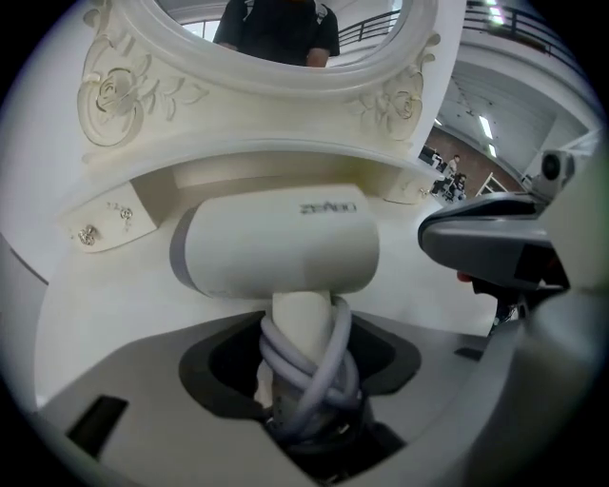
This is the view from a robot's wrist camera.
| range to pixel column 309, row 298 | 7 cm. |
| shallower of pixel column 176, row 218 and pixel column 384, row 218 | Pixel column 176, row 218. |
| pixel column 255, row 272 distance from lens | 6 cm. |
